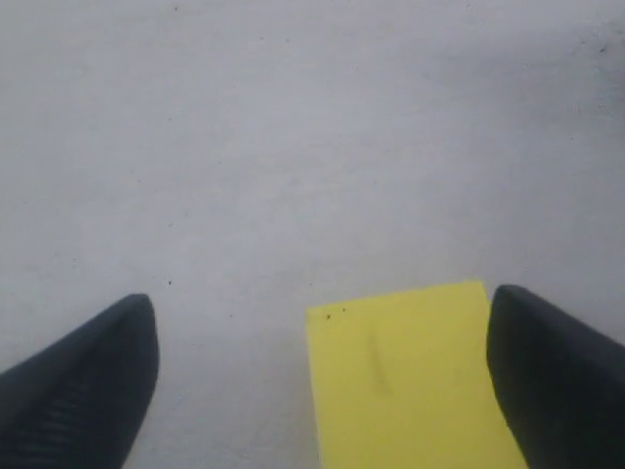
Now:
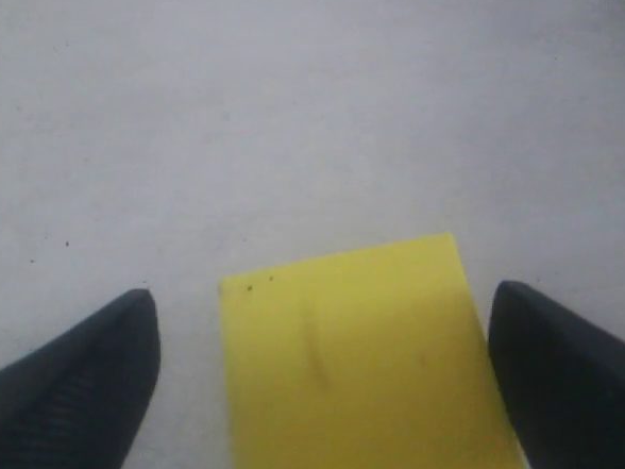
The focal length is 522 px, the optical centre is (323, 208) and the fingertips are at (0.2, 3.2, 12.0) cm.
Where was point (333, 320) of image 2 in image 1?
[392, 344]
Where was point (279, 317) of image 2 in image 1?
[351, 340]
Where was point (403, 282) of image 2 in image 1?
[445, 316]
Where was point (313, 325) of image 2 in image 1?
[377, 347]
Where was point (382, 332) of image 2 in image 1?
[429, 354]
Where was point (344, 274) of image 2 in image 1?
[400, 309]
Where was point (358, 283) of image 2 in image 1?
[411, 316]
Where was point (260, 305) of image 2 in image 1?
[337, 330]
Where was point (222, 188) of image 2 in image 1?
[295, 240]
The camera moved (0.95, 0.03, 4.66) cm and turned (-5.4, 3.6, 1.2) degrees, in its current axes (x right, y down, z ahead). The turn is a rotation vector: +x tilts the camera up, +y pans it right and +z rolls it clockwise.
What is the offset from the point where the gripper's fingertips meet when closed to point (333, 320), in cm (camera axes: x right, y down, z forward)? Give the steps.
Same point in image 1: (392, 344)
Lens distortion: small
Corrected for the turn = (392, 344) rotated by (5.4, -3.6, -1.2) degrees = (360, 291)
Parallax in y = 291 - 320 = -29 px
Pixels from centre = 291 - 208 = 83 px
Depth = (focal length × move down - pixels from centre × move ahead) / parallax = (522 × 0.03 - 83 × 4.66) / (-29) = (15.66 - 386.78) / (-29) = -371.12 / (-29) = 12.8 cm
Right of the camera = (x - centre x) × depth / focal length = (333 - 323) × 12.8 / 522 = 0.2 cm
Down from the camera = (y - centre y) × depth / focal length = (320 - 208) × 12.8 / 522 = 2.7 cm
Offset = (right, down, depth) - fingertips = (0.2, 2.7, 12.8) - (0.2, 3.2, 12.0) = (0.0, -0.5, 0.8) cm
Between the fingers? maybe
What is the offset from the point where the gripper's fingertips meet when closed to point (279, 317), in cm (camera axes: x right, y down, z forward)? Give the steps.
Same point in image 1: (351, 340)
Lens distortion: small
Corrected for the turn = (351, 340) rotated by (5.4, -3.6, -1.2) degrees = (320, 288)
Parallax in x = 320 - 279 = 41 px
Pixels from centre = 320 - 323 = -3 px
Depth = (focal length × move right - pixels from centre × move ahead) / parallax = (522 × 0.95 - (-3) × 4.66) / 41 = (495.9 - (-13.98)) / 41 = 509.88 / 41 = 12.4 cm
Right of the camera = (x - centre x) × depth / focal length = (279 - 323) × 12.4 / 522 = -1.0 cm
Down from the camera = (y - centre y) × depth / focal length = (317 - 208) × 12.4 / 522 = 2.6 cm
Offset = (right, down, depth) - fingertips = (-1.0, 2.6, 12.4) - (0.2, 3.2, 12.0) = (-1.2, -0.6, 0.4) cm
Between the fingers? maybe
